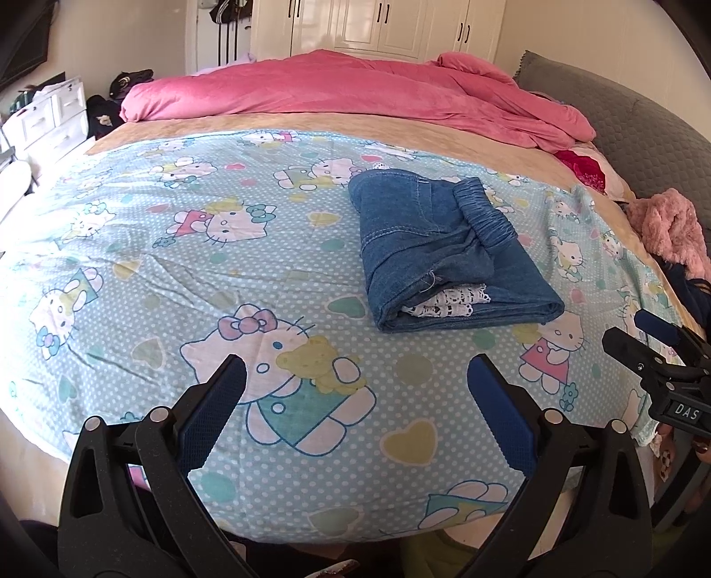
<question>Identify the one closer to the camera: pixel (515, 481) or pixel (572, 339).</question>
<answer>That would be pixel (515, 481).</answer>
<question>What is the direct line distance between pixel (513, 156) and pixel (572, 339)?</question>
<answer>That's roughly 25.3 inches.</answer>
<question>Along the viewing direction, how far away is pixel (336, 299)?</question>
<answer>About 8.5 inches from the camera.</answer>
<question>Is pixel (254, 419) or pixel (491, 248) the nearer one?</question>
<answer>Pixel (254, 419).</answer>
<question>Which of pixel (513, 156) and pixel (224, 130) is at the front, depth-wise?</question>
<answer>Pixel (224, 130) is nearer the lens.</answer>
<question>Work out how far pixel (515, 481) is from pixel (254, 419).</question>
<answer>roughly 7.4 inches</answer>
